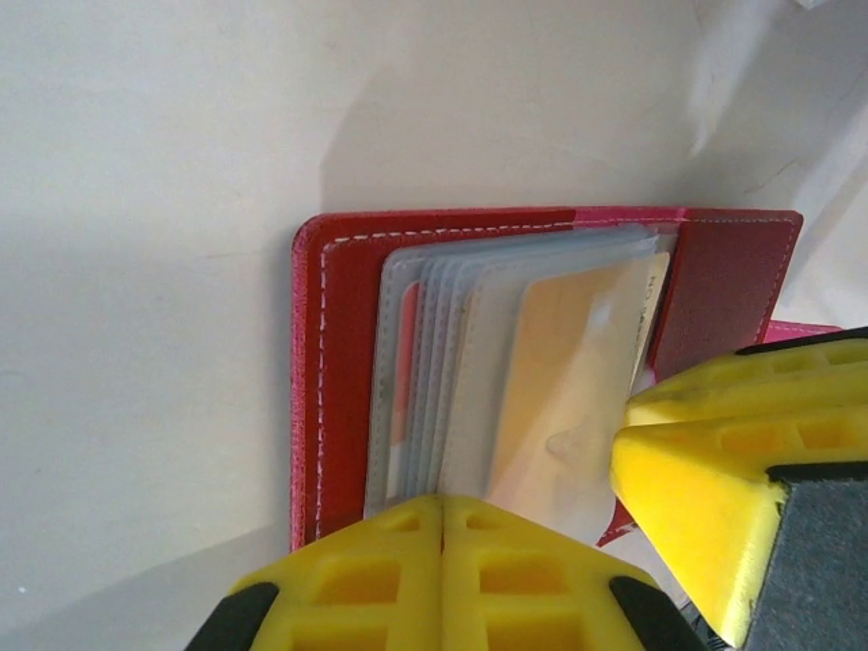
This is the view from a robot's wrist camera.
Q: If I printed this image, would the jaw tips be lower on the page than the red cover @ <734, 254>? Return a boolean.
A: true
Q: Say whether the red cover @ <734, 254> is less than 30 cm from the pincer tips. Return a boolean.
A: true
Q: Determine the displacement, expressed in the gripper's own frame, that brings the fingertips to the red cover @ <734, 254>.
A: right: 8.3 cm, then up: 2.5 cm, then forward: 7.5 cm
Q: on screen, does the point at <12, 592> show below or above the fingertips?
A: below
